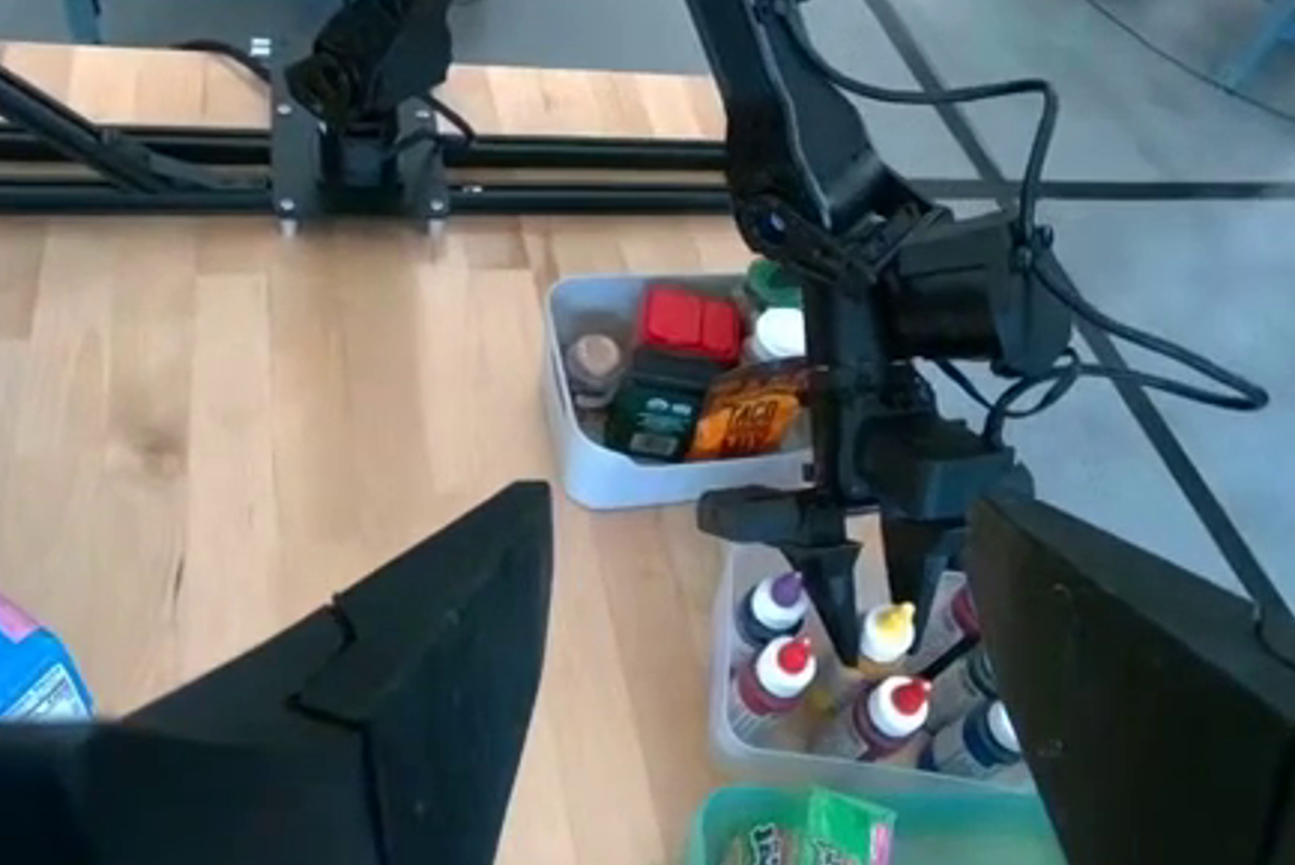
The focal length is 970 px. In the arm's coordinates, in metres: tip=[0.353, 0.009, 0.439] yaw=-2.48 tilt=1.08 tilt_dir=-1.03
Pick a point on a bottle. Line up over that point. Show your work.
Bottle: at (874, 725)
Where the gripper would land: below the picture
Offset right in the picture ≈ 0.178 m
Offset up in the picture ≈ 0.126 m
Picture right, in the arm's axes = (cos(yaw), sin(yaw)) = (cos(-2.48), sin(-2.48)) = (-0.789, -0.614)
Picture up, in the arm's axes = (-sin(yaw), cos(yaw)) = (0.614, -0.789)
Move = offset right × picture right + offset up × picture up = 0.178 × (-0.789, -0.614) + 0.126 × (0.614, -0.789) = (-0.063, -0.209) m
New position = tip + move = (0.353, 0.009) + (-0.063, -0.209) = (0.290, -0.200) m
Distance to move = √((-0.063)² + (-0.209)²) = 0.218 m
Lined up before moving (within 0.02 m)? 0.218 ≥ 0.02, so no
